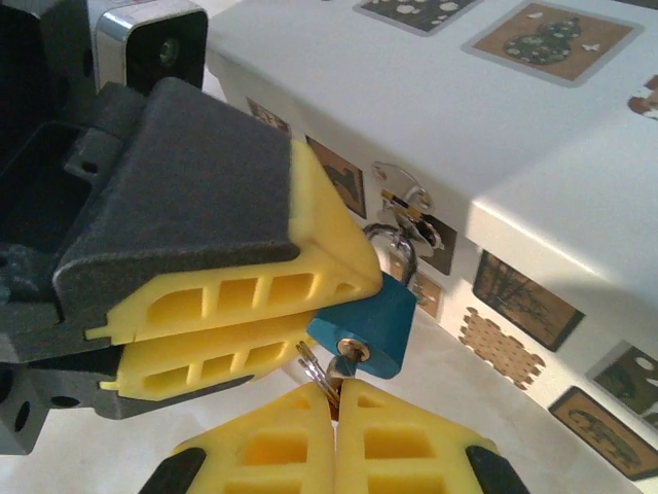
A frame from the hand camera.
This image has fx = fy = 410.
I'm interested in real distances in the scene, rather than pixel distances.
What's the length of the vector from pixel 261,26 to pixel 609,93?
about 12.1 centimetres
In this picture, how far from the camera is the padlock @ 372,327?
about 9.4 centimetres
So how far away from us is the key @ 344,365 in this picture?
about 9.1 centimetres
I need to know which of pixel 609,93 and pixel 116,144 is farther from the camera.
pixel 609,93
